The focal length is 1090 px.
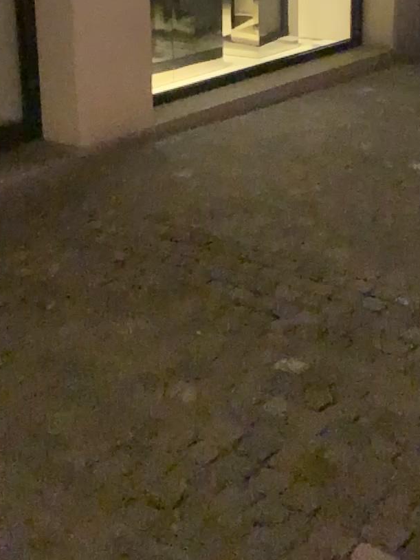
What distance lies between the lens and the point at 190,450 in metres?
2.86

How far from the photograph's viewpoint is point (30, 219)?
14.5 feet

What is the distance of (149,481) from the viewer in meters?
2.74

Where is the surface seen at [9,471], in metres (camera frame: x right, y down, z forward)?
(-0.49, 0.46, 2.77)

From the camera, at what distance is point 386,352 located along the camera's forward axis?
3.37 metres

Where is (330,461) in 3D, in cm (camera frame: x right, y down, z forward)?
(30, 45, 282)

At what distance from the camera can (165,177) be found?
4.92 meters

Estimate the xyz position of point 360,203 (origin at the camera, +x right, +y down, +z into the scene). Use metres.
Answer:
(0.64, -0.32, 4.60)

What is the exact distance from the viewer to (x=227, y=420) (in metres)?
3.01

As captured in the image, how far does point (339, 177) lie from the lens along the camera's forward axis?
4.92m

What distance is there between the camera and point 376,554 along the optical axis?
248 cm

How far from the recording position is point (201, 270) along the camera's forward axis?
13.0 feet
